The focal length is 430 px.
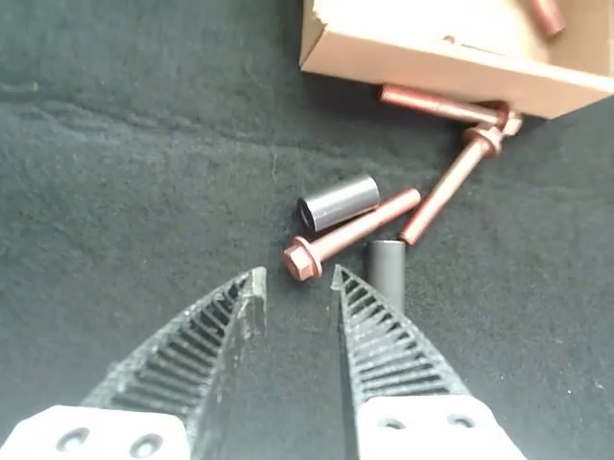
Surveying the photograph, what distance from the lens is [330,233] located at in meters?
0.189

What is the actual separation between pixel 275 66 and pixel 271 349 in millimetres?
128

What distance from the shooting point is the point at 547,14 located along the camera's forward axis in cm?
24.2

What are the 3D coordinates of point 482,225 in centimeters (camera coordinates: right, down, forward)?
(8.5, -0.3, 21.0)

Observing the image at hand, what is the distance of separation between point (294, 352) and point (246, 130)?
0.100m

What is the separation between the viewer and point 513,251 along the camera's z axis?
211 millimetres

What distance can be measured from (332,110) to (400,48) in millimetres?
42

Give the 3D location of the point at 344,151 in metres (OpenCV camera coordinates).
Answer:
(0.018, -0.037, 0.202)

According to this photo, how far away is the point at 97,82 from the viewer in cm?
18.3

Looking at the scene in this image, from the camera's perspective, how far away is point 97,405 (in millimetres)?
81

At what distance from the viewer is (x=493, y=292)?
0.676ft

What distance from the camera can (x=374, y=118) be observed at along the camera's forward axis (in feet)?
0.682

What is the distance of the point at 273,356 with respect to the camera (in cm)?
18.4

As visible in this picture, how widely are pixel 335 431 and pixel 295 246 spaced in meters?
0.081

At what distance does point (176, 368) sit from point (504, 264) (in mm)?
170

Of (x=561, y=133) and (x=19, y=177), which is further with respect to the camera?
(x=561, y=133)

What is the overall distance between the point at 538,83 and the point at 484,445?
0.576 feet

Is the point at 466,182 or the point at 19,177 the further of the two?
the point at 466,182

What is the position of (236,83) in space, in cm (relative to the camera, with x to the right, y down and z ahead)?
(-3.1, -6.7, 19.6)

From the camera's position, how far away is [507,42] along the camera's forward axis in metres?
0.235
